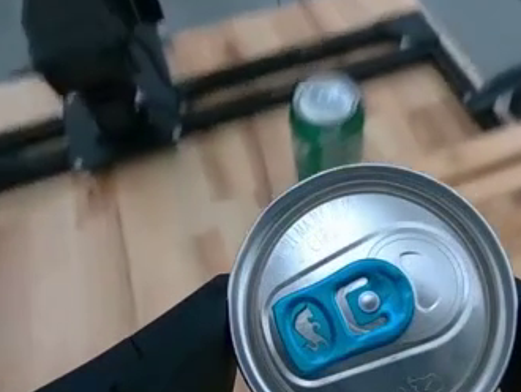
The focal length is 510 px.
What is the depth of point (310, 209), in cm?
9.5
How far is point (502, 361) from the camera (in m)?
0.09
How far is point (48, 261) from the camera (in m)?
0.50
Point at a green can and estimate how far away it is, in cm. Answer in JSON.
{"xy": [326, 113], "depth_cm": 41.8}
